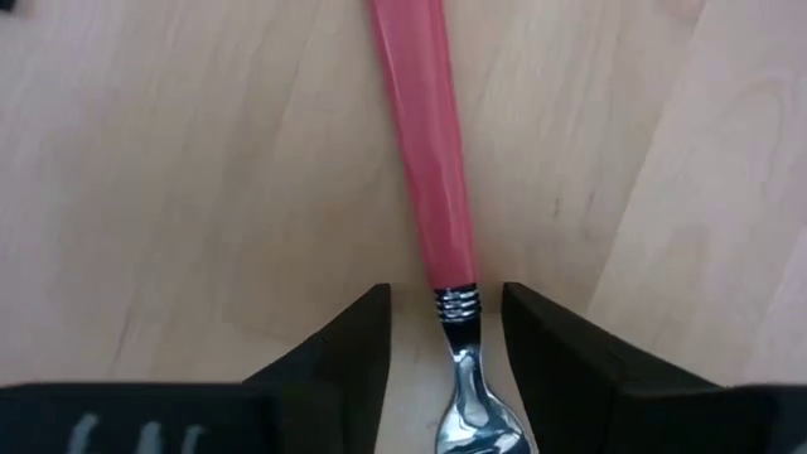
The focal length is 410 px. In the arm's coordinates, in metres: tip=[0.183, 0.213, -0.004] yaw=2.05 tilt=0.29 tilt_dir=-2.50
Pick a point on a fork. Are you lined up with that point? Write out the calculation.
Fork: pixel (434, 189)
Going straight down, the gripper lands at: (444, 296)
Error right in the picture ≈ -0.004 m
Error up in the picture ≈ 0.028 m
Picture right, in the arm's axes = (cos(yaw), sin(yaw)) = (cos(2.05), sin(2.05)) = (-0.461, 0.887)
Picture up, in the arm's axes = (-sin(yaw), cos(yaw)) = (-0.887, -0.461)
Move = error right * picture right + error up * picture up = -0.004 * (-0.461, 0.887) + 0.028 * (-0.887, -0.461) = (-0.023, -0.016) m
Target = tip + move = (0.183, 0.213) + (-0.023, -0.016) = (0.160, 0.197) m
Distance to move = sqrt((-0.023)^2 + (-0.016)^2) = 0.028 m
Lined up (within 0.02 m)? 0.028 >= 0.02, so no
